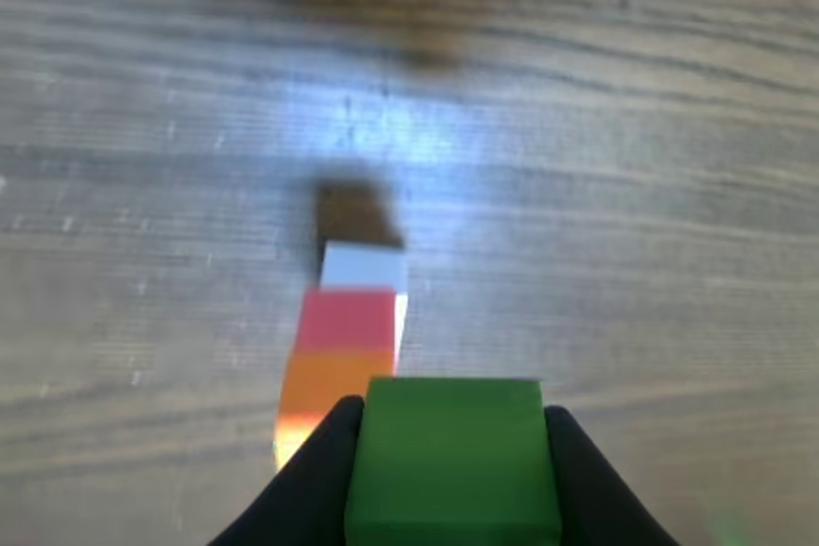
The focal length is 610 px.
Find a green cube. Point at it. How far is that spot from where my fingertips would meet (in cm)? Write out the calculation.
Where the fingertips would meet: at (451, 434), depth ~ 9.9 cm
Green cube: at (449, 511), depth ~ 7.2 cm
Forward = object depth - fingertip depth = 7.2 - 9.9 = -2.7 cm
Right of the fingertips ~ 0.0 cm
Down from the fingertips ~ 0.1 cm
Distance = sqrt(forward**2 + right**2 + down**2) = sqrt((-2.7)**2 + 0.0**2 + 0.1**2) = 2.7 cm
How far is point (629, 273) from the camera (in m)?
0.213
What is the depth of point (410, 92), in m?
0.171
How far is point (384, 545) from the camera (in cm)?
6.5
